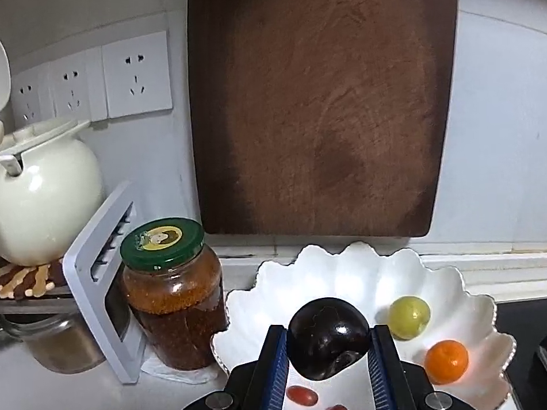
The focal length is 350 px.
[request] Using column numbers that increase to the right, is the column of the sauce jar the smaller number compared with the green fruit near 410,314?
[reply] yes
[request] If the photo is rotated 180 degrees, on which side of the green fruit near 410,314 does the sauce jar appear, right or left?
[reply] right
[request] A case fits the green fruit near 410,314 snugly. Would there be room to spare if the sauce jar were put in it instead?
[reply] no
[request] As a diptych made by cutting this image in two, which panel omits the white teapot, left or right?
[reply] right
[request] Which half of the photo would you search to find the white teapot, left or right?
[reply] left
